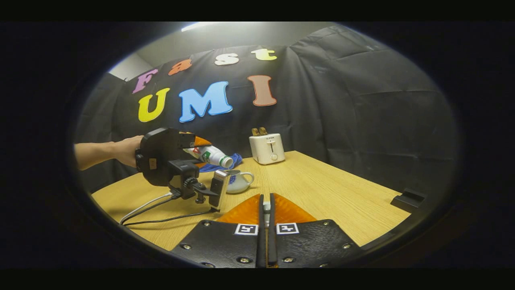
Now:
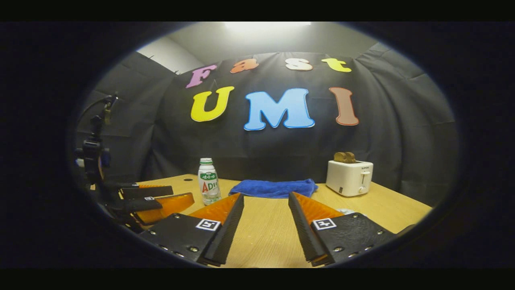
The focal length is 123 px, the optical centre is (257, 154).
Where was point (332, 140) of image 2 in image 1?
[252, 118]
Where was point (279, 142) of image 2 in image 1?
[207, 127]
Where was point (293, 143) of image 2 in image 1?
[217, 127]
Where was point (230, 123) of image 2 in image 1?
[169, 119]
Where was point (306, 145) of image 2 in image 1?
[228, 126]
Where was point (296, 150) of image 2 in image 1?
[220, 132]
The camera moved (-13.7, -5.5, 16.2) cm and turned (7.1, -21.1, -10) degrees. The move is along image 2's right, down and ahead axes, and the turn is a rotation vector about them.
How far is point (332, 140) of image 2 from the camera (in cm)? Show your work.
In image 1: (252, 118)
Lens distortion: too large to triangulate
Depth by eye ≈ 56.8 cm
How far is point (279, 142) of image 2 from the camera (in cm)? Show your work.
In image 1: (207, 127)
Lens distortion: too large to triangulate
Depth by eye ≈ 64.8 cm
